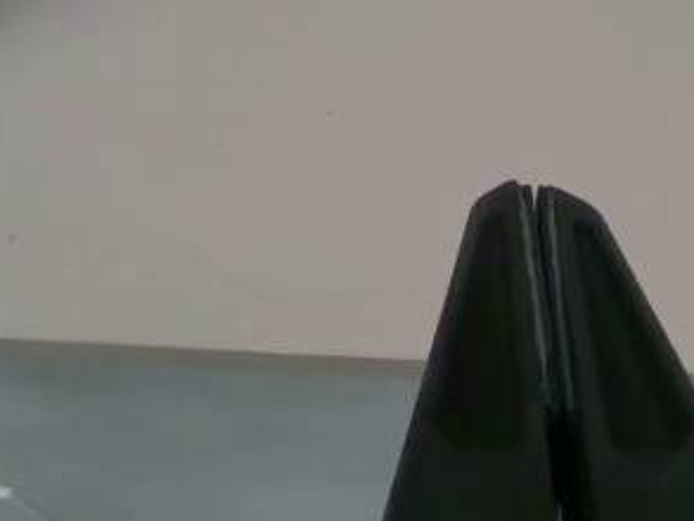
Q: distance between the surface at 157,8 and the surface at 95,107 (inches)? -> 4 in
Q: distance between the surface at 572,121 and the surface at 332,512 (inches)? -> 12 in
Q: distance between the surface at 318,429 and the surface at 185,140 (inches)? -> 7 in
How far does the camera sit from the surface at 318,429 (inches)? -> 17 in
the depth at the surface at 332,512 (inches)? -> 21 in
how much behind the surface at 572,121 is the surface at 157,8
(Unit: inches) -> 5 in
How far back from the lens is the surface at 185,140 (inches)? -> 17 in
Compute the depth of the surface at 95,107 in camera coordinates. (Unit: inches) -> 18 in
